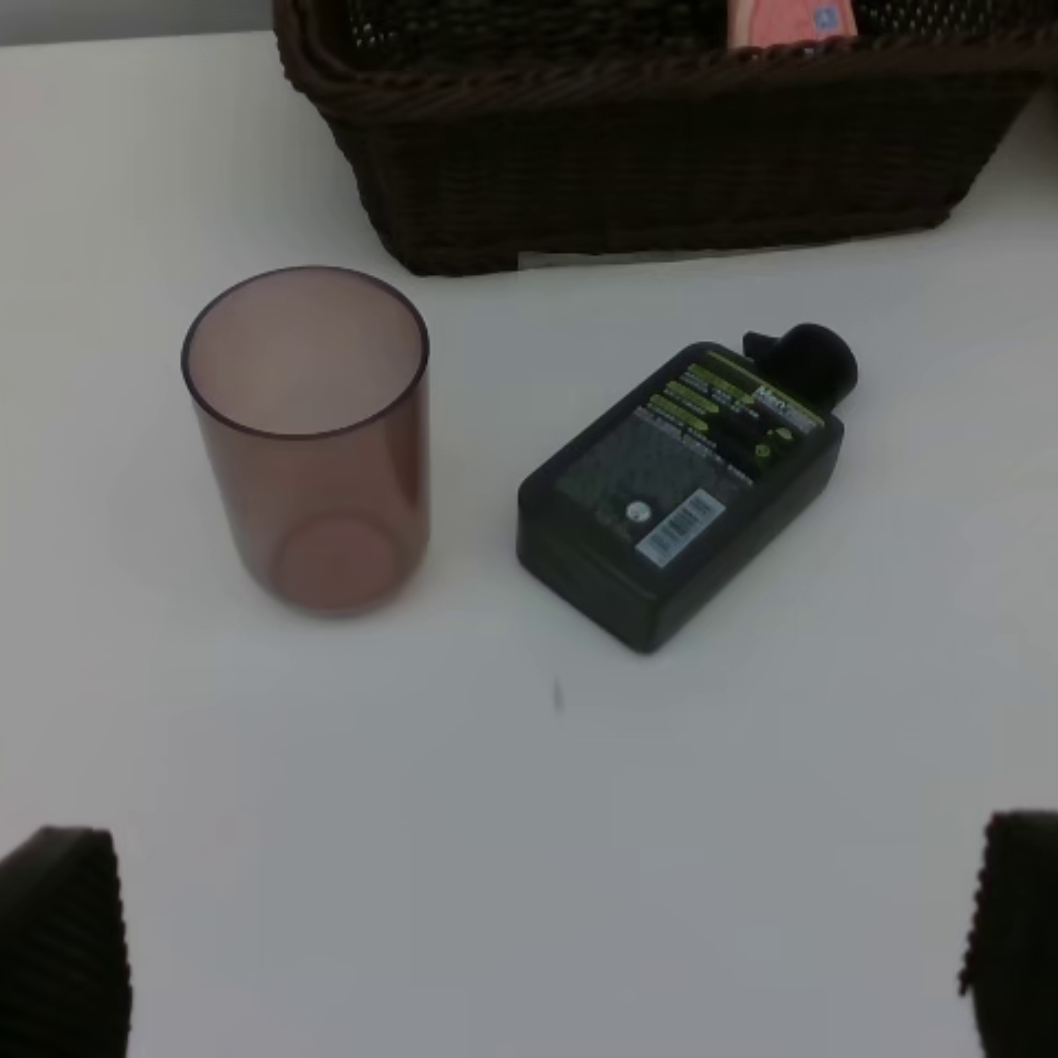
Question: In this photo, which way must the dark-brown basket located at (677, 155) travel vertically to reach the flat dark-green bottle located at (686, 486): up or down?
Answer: Down.

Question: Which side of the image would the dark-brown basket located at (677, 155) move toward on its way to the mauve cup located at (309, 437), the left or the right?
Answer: Left.

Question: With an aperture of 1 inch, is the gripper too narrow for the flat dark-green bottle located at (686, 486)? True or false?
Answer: True.

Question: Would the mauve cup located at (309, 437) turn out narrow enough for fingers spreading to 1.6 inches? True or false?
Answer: False.

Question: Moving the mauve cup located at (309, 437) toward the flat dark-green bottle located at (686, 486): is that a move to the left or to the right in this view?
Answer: Right.

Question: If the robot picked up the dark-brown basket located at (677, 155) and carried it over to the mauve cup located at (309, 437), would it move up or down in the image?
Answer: Down.

